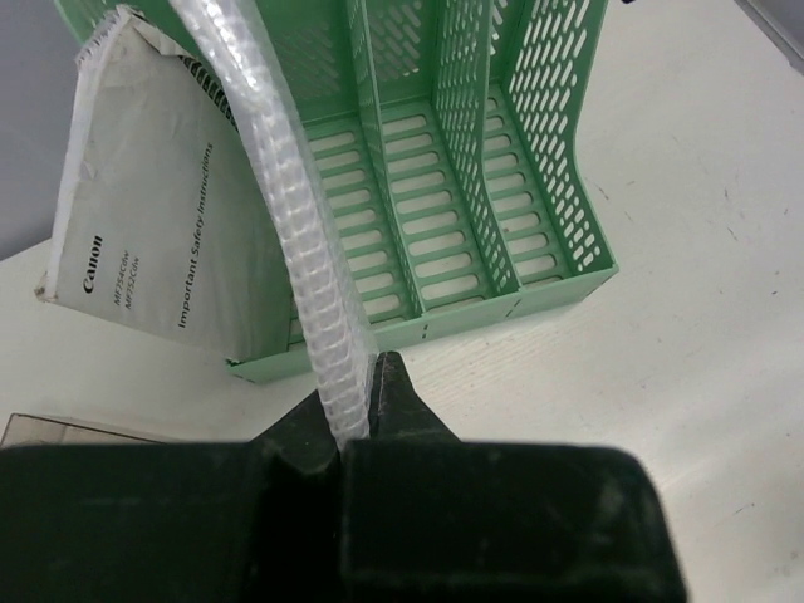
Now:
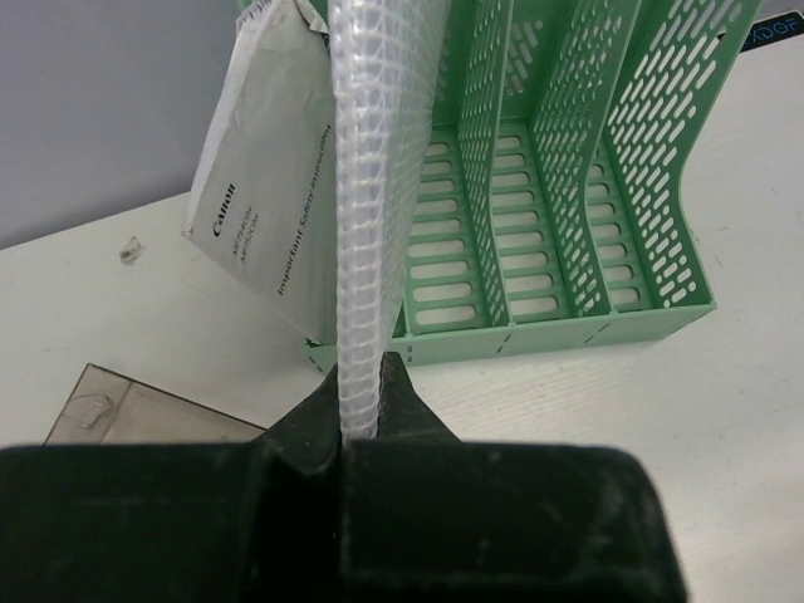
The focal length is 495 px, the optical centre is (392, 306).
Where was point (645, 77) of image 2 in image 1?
[532, 44]
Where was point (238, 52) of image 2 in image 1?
[80, 96]
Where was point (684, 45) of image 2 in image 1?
[558, 13]
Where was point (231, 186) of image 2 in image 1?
[97, 238]
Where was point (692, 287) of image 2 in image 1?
[597, 251]
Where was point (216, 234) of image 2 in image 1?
[89, 290]
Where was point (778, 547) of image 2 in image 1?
[698, 479]
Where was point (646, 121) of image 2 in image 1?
[539, 89]
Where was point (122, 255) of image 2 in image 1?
[37, 293]
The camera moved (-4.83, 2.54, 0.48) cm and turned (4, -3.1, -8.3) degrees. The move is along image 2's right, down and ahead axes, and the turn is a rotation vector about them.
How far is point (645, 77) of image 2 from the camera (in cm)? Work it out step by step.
Same point in image 1: (532, 44)
Lens distortion: small
Without the rotation = (532, 44) rotated by (-4, 3.1, 8.3) degrees = (590, 106)
Shift in x = 590 - 645 = -55 px
Pixels from centre = 590 - 392 = 198 px
Depth = (focal length * move right - pixels from centre * move ahead) / shift = (495 * (-4.83) - 198 * 0.48) / (-55) = (-2390.85 - 95.04) / (-55) = -2485.89 / (-55) = 45.2 cm
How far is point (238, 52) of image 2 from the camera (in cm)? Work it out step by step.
Same point in image 1: (80, 96)
Lens distortion: small
Without the rotation = (80, 96) rotated by (-4, 3.1, 8.3) degrees = (153, 103)
Shift in x = 153 - 238 = -85 px
Pixels from centre = 153 - 392 = -239 px
Depth = (focal length * move right - pixels from centre * move ahead) / shift = (495 * (-4.83) - (-239) * 0.48) / (-85) = (-2390.85 - (-114.72)) / (-85) = -2276.13 / (-85) = 26.8 cm
